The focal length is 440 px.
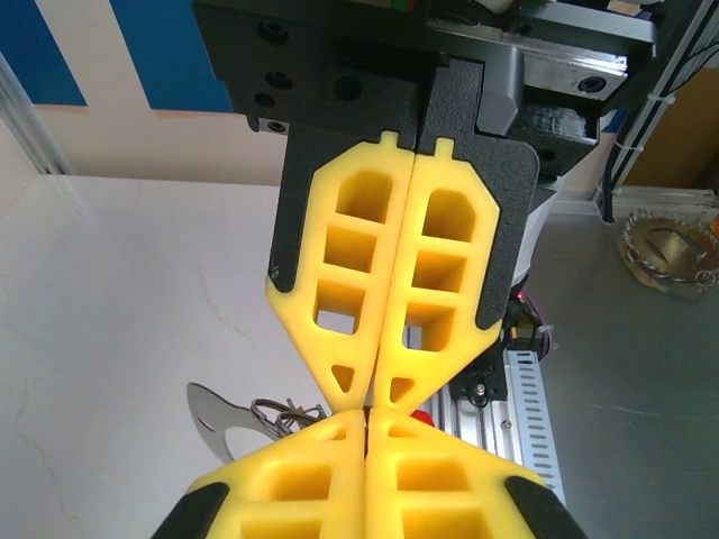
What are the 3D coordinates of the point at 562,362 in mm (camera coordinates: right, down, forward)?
(269, 124, 586)

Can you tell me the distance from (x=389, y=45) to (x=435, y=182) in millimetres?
30

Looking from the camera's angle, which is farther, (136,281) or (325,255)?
(136,281)

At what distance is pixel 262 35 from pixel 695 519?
620 millimetres

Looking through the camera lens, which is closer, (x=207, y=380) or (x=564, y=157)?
(x=564, y=157)

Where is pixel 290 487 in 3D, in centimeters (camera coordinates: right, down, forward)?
(-1.2, 3.7, 7.4)

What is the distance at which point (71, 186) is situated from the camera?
0.81 metres

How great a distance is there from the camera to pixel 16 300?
645mm

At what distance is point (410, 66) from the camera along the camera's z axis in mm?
94

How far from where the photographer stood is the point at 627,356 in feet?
1.94

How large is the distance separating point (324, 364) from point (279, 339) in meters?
0.53

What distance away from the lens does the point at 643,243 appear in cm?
71.2

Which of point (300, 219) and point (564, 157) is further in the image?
point (564, 157)

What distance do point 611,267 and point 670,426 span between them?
0.25 meters

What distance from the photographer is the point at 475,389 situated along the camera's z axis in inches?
21.71

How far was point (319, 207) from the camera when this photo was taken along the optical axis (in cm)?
9.1

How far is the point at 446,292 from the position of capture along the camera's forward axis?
0.306 ft
